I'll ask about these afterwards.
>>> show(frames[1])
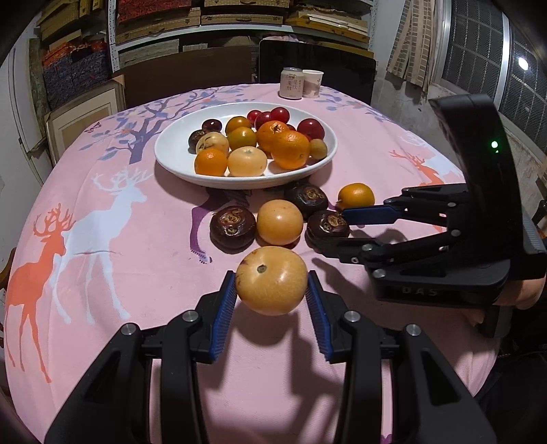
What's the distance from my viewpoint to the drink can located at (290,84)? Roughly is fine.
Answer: 472 millimeters
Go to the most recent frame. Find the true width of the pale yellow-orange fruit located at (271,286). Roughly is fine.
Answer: 39 millimeters
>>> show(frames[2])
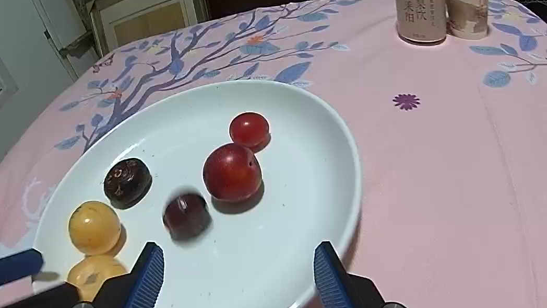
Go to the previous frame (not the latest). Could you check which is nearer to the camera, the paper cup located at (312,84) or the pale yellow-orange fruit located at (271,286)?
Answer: the pale yellow-orange fruit
